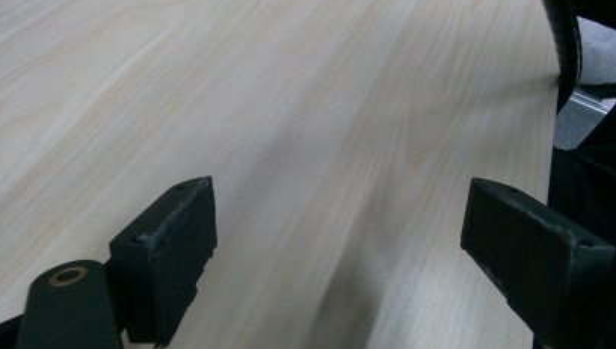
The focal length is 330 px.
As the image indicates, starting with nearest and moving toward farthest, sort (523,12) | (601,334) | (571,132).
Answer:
(601,334)
(523,12)
(571,132)

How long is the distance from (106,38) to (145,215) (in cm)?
15.8

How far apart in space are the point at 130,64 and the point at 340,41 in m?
0.120

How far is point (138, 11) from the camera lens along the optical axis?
19.5cm

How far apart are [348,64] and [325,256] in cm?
11.5

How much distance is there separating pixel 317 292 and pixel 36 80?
0.171 m

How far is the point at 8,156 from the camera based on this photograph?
14.3 centimetres

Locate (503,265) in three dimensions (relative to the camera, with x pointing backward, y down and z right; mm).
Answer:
(-81, 23, 49)

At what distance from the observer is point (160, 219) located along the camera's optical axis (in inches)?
2.81

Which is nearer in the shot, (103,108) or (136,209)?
(136,209)

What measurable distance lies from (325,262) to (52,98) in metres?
0.153

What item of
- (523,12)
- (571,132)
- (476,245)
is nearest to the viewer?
(476,245)

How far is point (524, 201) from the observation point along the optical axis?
0.258ft

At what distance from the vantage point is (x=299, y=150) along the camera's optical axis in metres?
0.162

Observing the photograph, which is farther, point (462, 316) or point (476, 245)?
point (462, 316)

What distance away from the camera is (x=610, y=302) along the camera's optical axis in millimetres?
61

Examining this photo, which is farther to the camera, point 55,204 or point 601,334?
point 55,204

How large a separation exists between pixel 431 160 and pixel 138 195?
0.140 metres

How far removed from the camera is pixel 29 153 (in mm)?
145

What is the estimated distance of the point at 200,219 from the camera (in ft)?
0.279

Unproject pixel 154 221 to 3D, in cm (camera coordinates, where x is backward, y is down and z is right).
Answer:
(-7.0, 1.0, -3.3)

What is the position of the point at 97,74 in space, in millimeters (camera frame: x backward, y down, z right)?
(-170, -52, -109)

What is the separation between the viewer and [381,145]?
169mm
